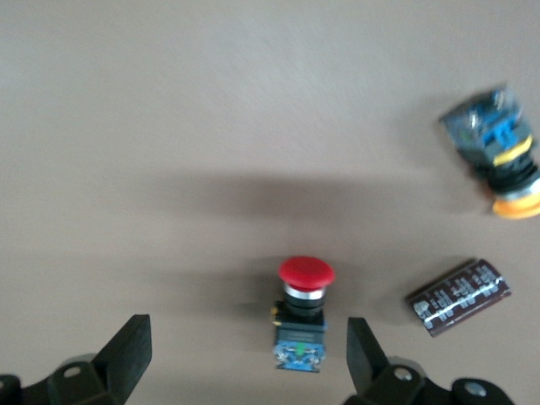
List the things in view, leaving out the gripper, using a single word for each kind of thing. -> buttons, capacitor
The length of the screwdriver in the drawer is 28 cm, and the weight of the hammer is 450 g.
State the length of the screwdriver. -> The screwdriver is 28 cm long.
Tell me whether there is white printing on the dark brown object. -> Yes, the dark brown object has white printing on it.
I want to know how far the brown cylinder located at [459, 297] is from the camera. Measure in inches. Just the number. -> 8.9
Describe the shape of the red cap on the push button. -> The red cap is shaped like a rounded mushroom.
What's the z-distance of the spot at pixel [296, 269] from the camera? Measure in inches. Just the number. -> 9.1
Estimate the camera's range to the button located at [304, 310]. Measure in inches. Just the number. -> 9.0
